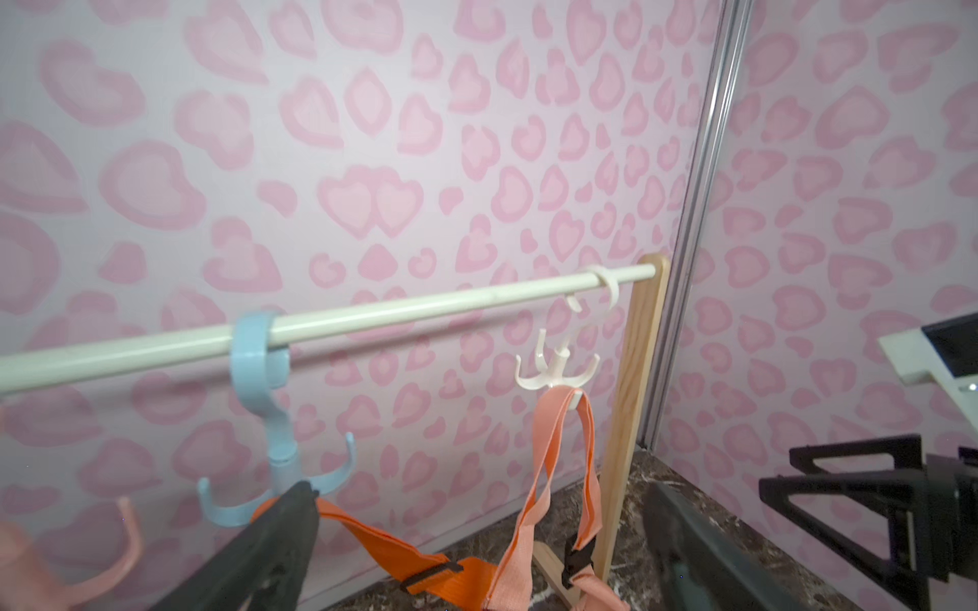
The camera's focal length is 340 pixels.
Q1. L/R offset to the black buckle at [450, 565] from the tips?
[A] 2 centimetres right [B] 2 centimetres left
A1. B

Q2. Distance from the jaw tips to the black buckle at [450, 565] along the approach axis?
[A] 9 centimetres [B] 2 centimetres [C] 4 centimetres [D] 17 centimetres
A2. A

Q3. Seen from my wrist camera, is the black buckle at [450, 565] above or below my line, and how far?
[A] 20 centimetres up [B] 20 centimetres down
A3. B

